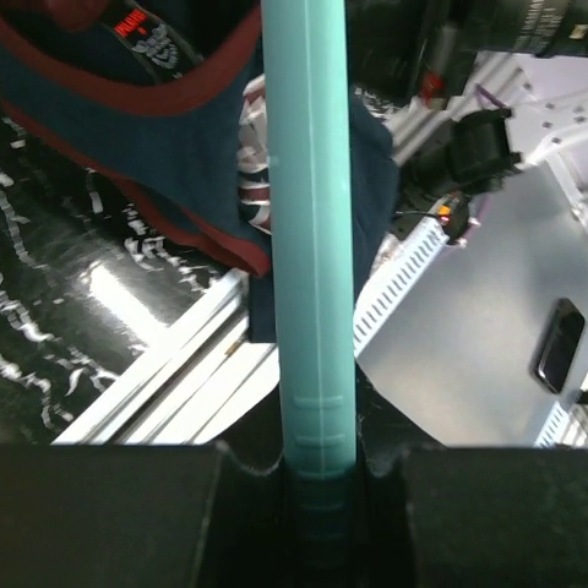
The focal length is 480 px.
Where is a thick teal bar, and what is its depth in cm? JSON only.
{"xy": [303, 30], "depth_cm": 5.9}
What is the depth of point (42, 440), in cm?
38.4
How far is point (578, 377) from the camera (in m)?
0.797
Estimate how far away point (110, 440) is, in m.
0.415
